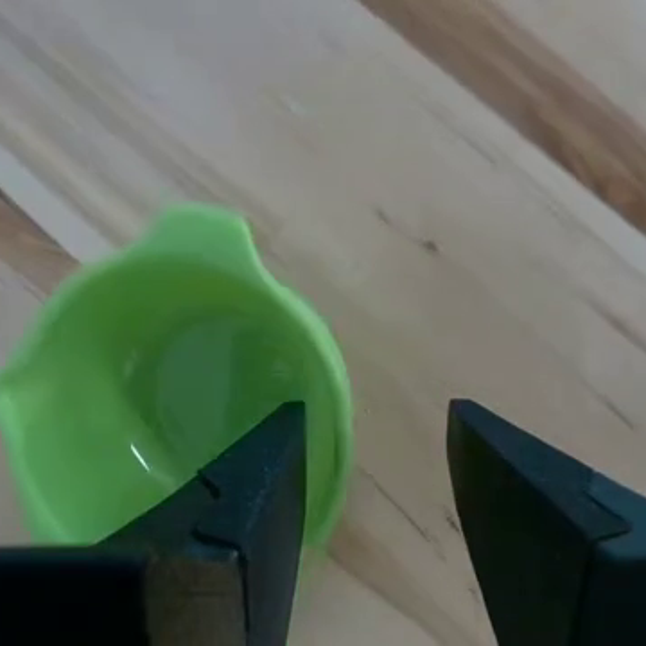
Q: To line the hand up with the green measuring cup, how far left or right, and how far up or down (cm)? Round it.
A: left: 5 and up: 0
